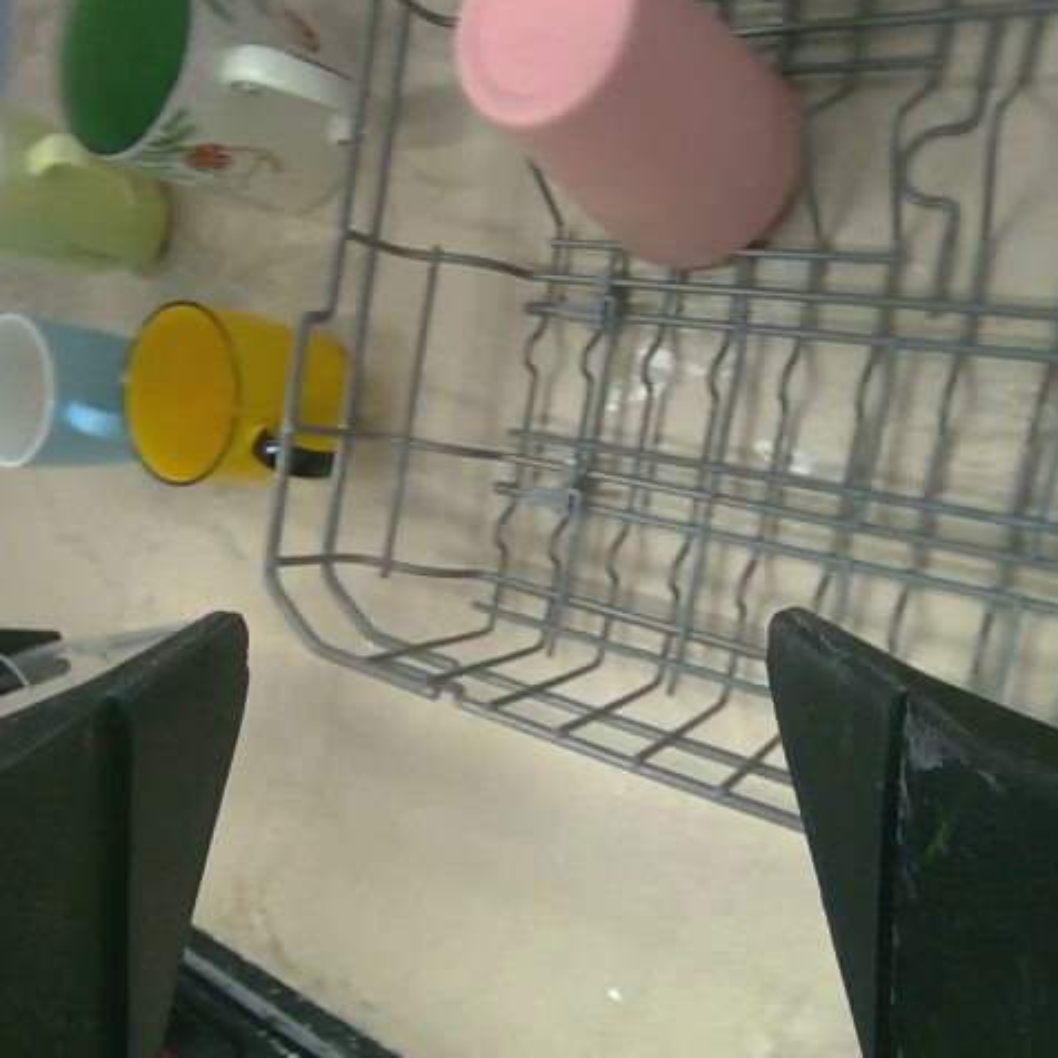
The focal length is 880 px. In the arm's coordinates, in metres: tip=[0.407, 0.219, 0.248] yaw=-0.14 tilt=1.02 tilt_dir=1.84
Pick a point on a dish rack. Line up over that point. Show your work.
Dish rack: pixel (921, 425)
Spot straight below the gripper: (827, 574)
Error right in the picture ~ 0.034 m
Error up in the picture ~ 0.056 m
Picture right, in the arm's axes = (cos(yaw), sin(yaw)) = (cos(-0.14), sin(-0.14)) = (0.990, -0.140)
Picture up, in the arm's axes = (-sin(yaw), cos(yaw)) = (0.140, 0.990)
Move = error right * picture right + error up * picture up = 0.034 * (0.990, -0.140) + 0.056 * (0.140, 0.990) = (0.042, 0.051) m
Goal = tip + move = (0.407, 0.219) + (0.042, 0.051) = (0.449, 0.270) m
Length of the move = sqrt(0.042**2 + 0.051**2) = 0.066 m
Lined up to begin with (within 0.02 m)? 0.066 >= 0.02, so no
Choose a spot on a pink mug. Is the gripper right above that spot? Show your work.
Pink mug: pixel (627, 92)
Spot straight below the gripper: (827, 574)
Error right in the picture ~ -0.023 m
Error up in the picture ~ 0.142 m
Picture right, in the arm's axes = (cos(yaw), sin(yaw)) = (cos(-0.14), sin(-0.14)) = (0.990, -0.140)
Picture up, in the arm's axes = (-sin(yaw), cos(yaw)) = (0.140, 0.990)
Move = error right * picture right + error up * picture up = -0.023 * (0.990, -0.140) + 0.142 * (0.140, 0.990) = (-0.003, 0.144) m
Goal = tip + move = (0.407, 0.219) + (-0.003, 0.144) = (0.404, 0.363) m
Length of the move = sqrt((-0.003)**2 + 0.144**2) = 0.144 m
Lined up (within 0.02 m)? 0.144 >= 0.02, so no
